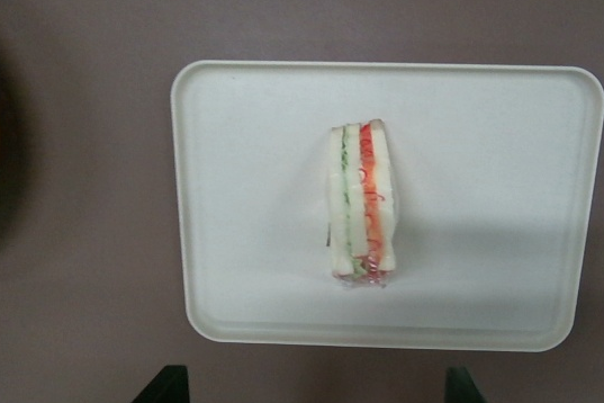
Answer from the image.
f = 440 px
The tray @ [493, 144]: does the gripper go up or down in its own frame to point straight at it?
Up
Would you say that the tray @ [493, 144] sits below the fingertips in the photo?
No
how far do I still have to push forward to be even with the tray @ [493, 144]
24.4cm
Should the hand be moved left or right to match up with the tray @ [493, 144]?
Right
